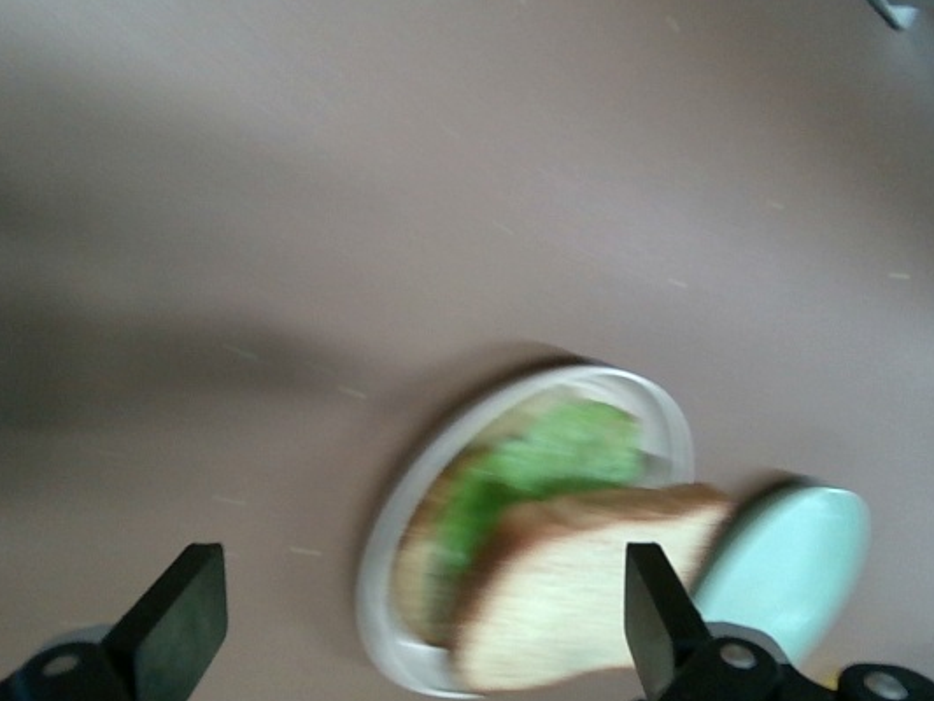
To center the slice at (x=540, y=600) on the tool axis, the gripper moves 41 mm to the right and 82 mm down.
